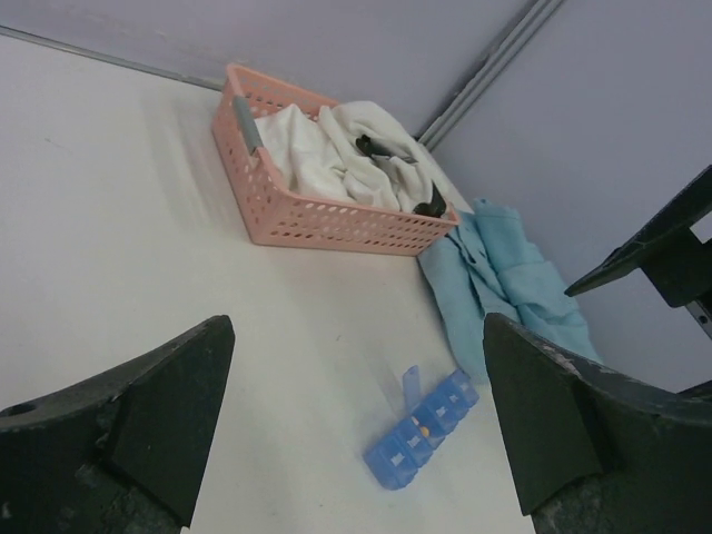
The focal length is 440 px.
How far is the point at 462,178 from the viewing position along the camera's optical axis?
954 mm

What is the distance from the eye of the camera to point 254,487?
0.30 m

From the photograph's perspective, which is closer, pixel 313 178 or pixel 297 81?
pixel 313 178

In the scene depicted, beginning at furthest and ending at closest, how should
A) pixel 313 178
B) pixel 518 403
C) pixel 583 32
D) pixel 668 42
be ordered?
pixel 583 32 > pixel 668 42 > pixel 313 178 > pixel 518 403

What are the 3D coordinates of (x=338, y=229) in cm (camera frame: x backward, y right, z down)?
(-48.5, -2.7, -4.1)

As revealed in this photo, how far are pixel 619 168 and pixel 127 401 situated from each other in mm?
848

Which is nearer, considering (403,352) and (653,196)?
(403,352)

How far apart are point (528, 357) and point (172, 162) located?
44.1 cm

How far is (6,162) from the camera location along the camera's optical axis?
0.34 meters

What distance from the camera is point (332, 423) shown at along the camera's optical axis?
36.9 centimetres

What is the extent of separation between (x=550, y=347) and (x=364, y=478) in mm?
295

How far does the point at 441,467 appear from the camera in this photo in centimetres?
41.1

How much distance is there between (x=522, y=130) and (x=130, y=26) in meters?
0.69

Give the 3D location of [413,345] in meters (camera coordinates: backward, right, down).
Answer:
(-0.499, 0.058, 0.091)

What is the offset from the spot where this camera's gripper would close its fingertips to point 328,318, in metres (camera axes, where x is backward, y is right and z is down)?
(-0.298, -0.032, 0.035)

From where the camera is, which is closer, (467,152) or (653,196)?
(653,196)

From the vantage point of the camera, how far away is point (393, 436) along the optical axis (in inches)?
14.61

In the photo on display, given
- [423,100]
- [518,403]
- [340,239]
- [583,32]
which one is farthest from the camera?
[423,100]

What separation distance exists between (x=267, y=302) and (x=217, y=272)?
5.3 cm

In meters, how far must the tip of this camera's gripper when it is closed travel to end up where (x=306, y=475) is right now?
0.23

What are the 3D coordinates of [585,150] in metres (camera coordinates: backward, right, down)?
(-0.781, 0.404, -0.209)

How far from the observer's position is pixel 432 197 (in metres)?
0.55

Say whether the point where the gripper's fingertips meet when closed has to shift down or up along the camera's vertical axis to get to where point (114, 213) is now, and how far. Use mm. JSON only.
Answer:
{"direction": "up", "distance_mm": 65}

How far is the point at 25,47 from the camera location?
1.406ft

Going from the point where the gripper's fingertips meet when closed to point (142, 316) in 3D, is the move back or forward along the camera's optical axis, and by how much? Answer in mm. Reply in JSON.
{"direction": "forward", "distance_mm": 179}

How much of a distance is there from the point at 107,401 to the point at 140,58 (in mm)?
589

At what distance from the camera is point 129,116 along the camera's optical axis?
45.7 cm
